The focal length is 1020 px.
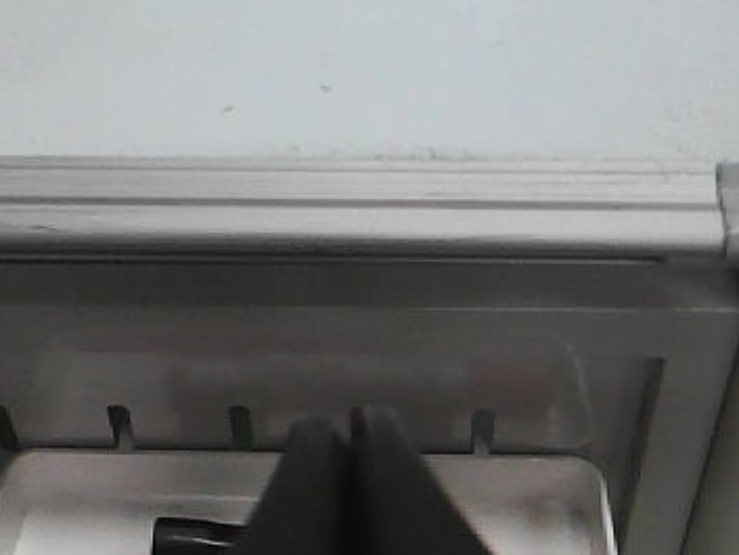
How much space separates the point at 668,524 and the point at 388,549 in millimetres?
288

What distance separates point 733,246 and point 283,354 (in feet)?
0.449

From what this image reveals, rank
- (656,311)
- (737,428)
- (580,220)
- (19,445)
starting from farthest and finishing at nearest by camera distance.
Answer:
1. (19,445)
2. (737,428)
3. (656,311)
4. (580,220)

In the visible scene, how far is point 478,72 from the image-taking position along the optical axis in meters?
0.224

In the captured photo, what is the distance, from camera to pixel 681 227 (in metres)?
0.215

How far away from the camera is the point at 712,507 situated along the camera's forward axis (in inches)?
13.27

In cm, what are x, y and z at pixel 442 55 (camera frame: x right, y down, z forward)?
(1.6, -4.9, 22.5)

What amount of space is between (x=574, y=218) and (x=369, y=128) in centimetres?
4.8

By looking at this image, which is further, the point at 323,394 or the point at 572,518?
the point at 572,518

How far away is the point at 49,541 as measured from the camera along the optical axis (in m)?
0.349

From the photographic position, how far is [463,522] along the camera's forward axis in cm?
9.1

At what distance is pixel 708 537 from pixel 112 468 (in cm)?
20.0

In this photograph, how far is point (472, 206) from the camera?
21.7 cm

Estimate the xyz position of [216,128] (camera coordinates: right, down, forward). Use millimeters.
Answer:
(-34, -33, 224)

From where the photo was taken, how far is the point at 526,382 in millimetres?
310

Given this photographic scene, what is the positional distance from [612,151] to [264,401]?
15.1 centimetres

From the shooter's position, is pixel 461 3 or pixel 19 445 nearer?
pixel 461 3

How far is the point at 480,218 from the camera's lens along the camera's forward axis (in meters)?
0.216

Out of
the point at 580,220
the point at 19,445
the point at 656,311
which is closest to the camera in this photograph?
the point at 580,220

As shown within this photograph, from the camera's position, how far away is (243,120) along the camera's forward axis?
0.224 m

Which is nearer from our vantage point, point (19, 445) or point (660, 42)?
point (660, 42)

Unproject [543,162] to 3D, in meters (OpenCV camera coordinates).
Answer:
(0.037, -0.025, 0.219)

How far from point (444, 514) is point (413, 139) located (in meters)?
0.140
